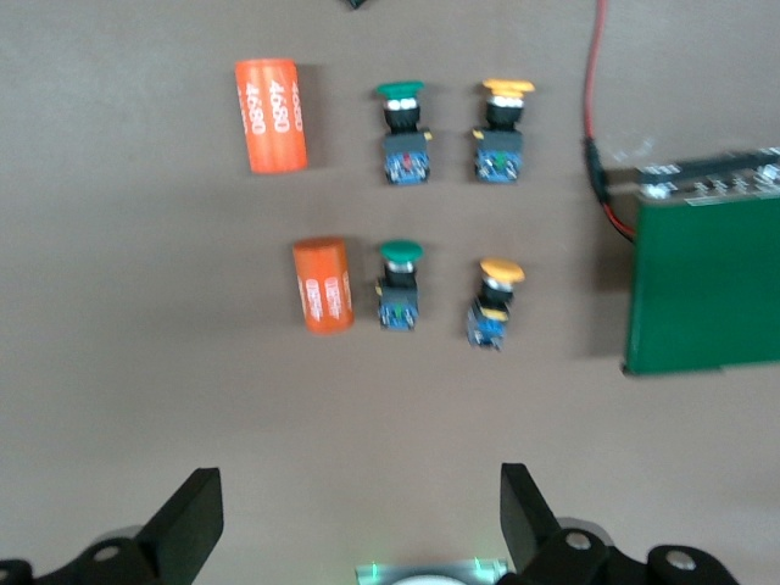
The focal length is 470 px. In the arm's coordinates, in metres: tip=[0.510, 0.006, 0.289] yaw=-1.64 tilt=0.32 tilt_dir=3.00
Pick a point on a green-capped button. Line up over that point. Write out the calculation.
Green-capped button: pixel (396, 250)
Where the gripper would land: (387, 244)
Error right in the picture ~ 0.008 m
Error up in the picture ~ -0.004 m
Picture right, in the arm's axes = (cos(yaw), sin(yaw)) = (cos(-1.64), sin(-1.64)) = (-0.069, -0.998)
Picture up, in the arm's axes = (-sin(yaw), cos(yaw)) = (0.998, -0.069)
Move = error right * picture right + error up * picture up = 0.008 * (-0.069, -0.998) + (-0.004) * (0.998, -0.069) = (-0.005, -0.008) m
Target = tip + move = (0.510, 0.006) + (-0.005, -0.008) = (0.505, -0.002) m
Distance to move = sqrt((-0.005)**2 + (-0.008)**2) = 0.009 m
Lined up to begin with (within 0.02 m)? 0.009 < 0.02, so yes
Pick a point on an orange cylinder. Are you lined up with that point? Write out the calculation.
Orange cylinder: pixel (269, 98)
Where the gripper would land: (387, 244)
Error right in the picture ~ -0.084 m
Error up in the picture ~ 0.123 m
Picture right, in the arm's axes = (cos(yaw), sin(yaw)) = (cos(-1.64), sin(-1.64)) = (-0.069, -0.998)
Picture up, in the arm's axes = (-sin(yaw), cos(yaw)) = (0.998, -0.069)
Move = error right * picture right + error up * picture up = -0.084 * (-0.069, -0.998) + 0.123 * (0.998, -0.069) = (0.129, 0.075) m
Target = tip + move = (0.510, 0.006) + (0.129, 0.075) = (0.639, 0.081) m
Distance to move = sqrt(0.129**2 + 0.075**2) = 0.149 m
Lined up (within 0.02 m)? 0.149 >= 0.02, so no
